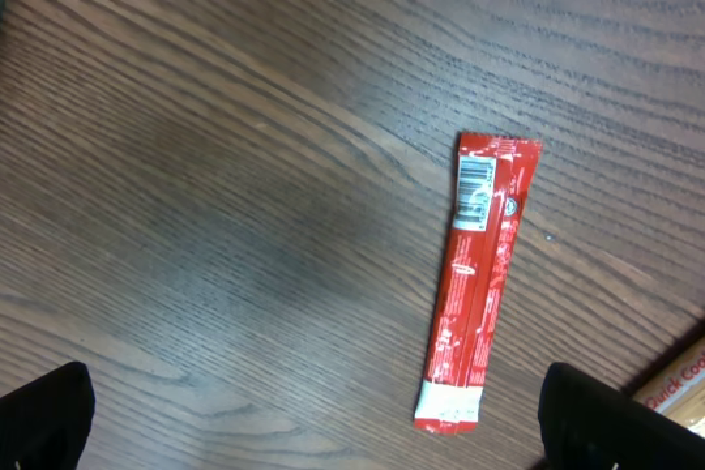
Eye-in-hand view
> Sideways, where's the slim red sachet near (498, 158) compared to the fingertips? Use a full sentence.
The lateral shift required before the jaws line up with the slim red sachet near (498, 158) is 8.4 centimetres to the right.
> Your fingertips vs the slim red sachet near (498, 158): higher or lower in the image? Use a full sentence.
The fingertips are lower in the image.
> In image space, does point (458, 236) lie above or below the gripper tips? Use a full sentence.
Point (458, 236) appears above the gripper tips in the photo.
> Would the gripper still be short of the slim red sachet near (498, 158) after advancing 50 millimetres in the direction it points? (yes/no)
yes
